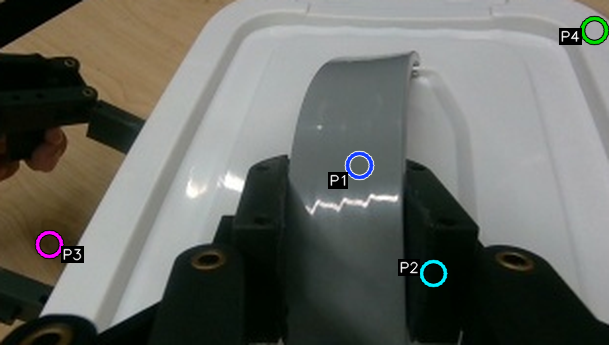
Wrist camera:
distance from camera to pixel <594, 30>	0.19 meters
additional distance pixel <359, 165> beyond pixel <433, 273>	0.02 meters
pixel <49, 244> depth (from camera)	0.29 meters
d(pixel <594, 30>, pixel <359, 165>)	0.16 meters
